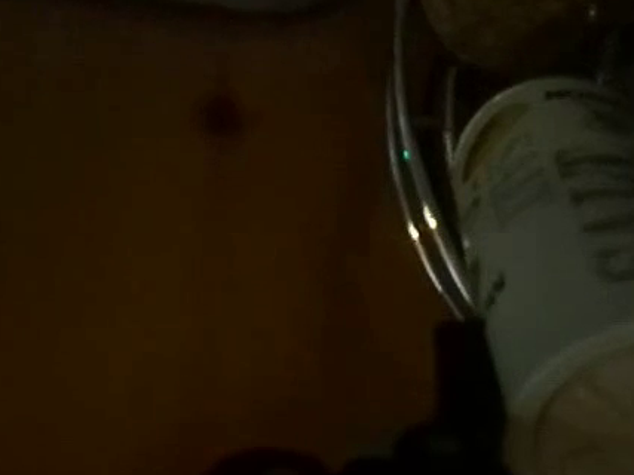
Could you estimate how far the spot at pixel (x=266, y=192) is from the camera?
It's 25.2 cm away.
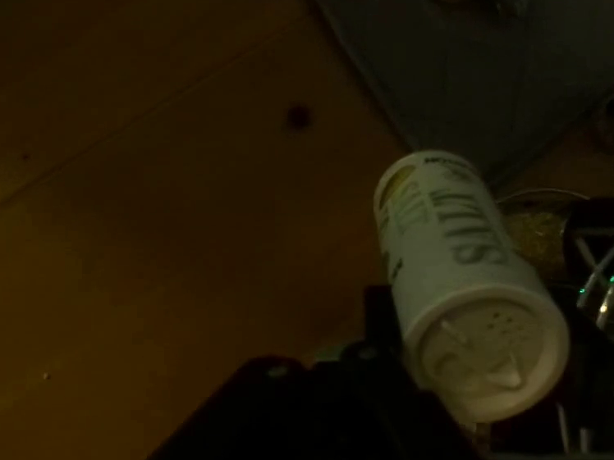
Could you estimate how far the spot at pixel (x=427, y=340) is from the camera?
It's 14.3 cm away.
